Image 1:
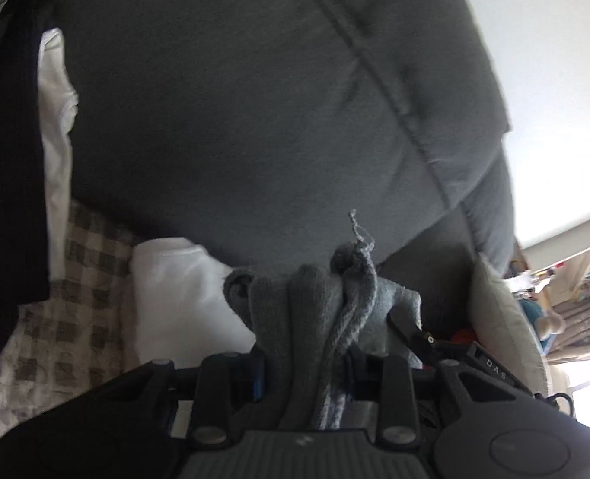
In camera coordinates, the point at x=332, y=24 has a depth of 8.9 inches.
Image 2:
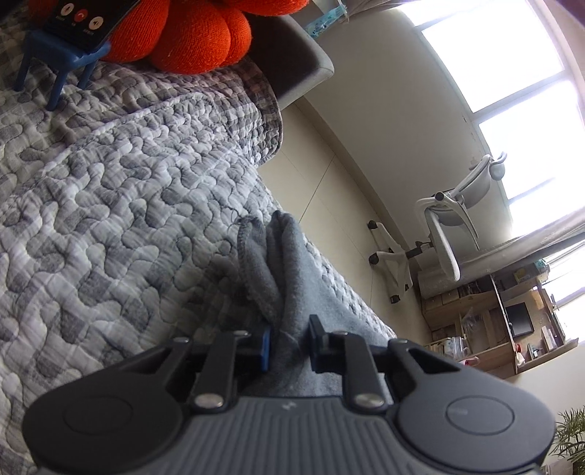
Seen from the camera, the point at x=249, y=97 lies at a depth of 16.3 inches.
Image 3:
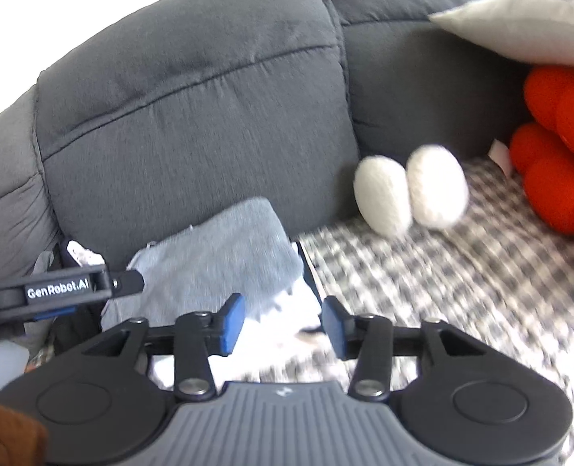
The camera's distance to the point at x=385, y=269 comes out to 13.4 inches.
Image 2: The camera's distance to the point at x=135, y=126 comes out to 7.4 inches.
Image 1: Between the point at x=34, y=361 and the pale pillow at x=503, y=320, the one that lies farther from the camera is the pale pillow at x=503, y=320.
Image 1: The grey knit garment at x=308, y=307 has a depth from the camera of 4.8 inches.
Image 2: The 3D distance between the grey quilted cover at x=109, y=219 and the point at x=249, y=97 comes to 14.6 inches.
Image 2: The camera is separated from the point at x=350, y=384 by 2.6 inches.
